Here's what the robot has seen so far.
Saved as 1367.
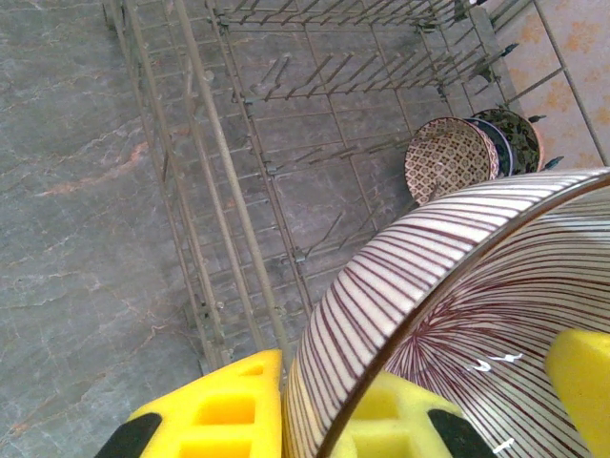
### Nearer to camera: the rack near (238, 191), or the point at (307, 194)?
the rack near (238, 191)

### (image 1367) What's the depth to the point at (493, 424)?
0.119 m

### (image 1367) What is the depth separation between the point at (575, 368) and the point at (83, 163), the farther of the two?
0.278 m

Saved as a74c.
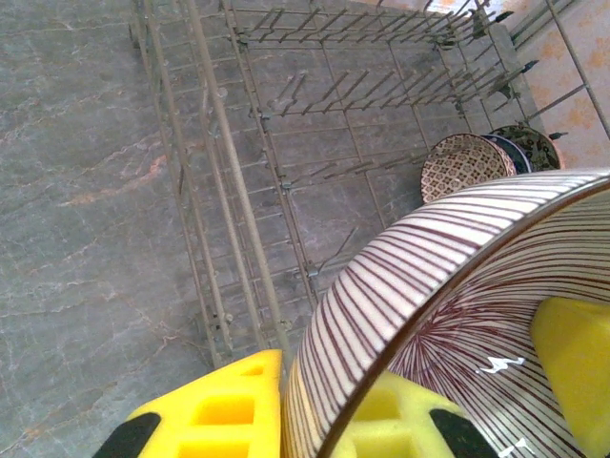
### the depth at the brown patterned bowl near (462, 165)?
0.470 m

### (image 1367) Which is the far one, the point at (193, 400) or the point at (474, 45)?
the point at (474, 45)

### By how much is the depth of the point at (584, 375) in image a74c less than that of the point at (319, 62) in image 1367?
0.428 m

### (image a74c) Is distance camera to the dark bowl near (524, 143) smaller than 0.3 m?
no

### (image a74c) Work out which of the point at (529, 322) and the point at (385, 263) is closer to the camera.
the point at (385, 263)

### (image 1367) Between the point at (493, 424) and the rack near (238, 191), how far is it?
0.132 m

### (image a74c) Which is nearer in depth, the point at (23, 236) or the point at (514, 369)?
the point at (514, 369)

